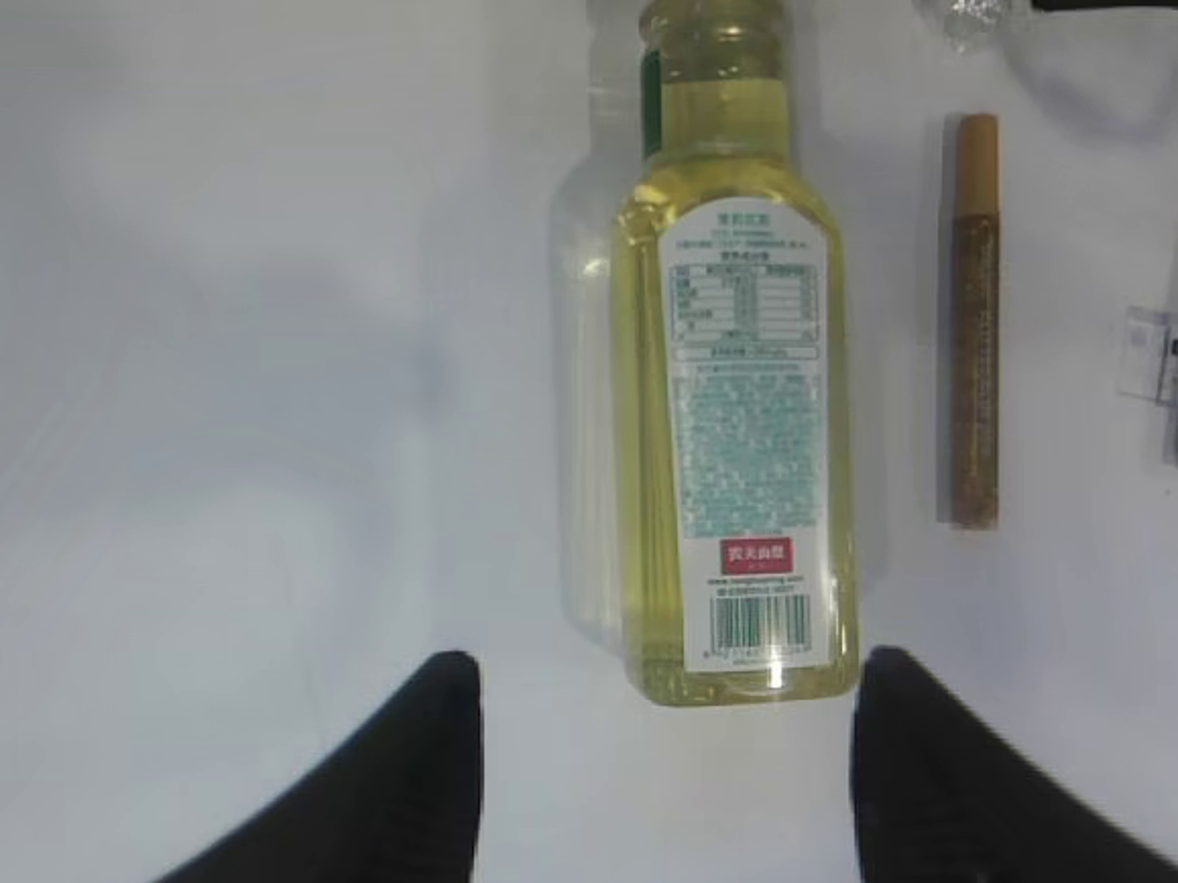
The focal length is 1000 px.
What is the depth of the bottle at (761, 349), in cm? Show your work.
Actual size ≈ 6.0 cm
Edge pixels: (613, 355), (845, 346)
Size in pixels = sqrt((845 - 613)^2 + (355 - 346)^2) = 232 px
Depth = focal length * actual size / size in pixels = 1000 * 6.0 / 232 = 25.9 cm
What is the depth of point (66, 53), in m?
0.28
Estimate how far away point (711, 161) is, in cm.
25.5
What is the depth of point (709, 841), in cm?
30.4
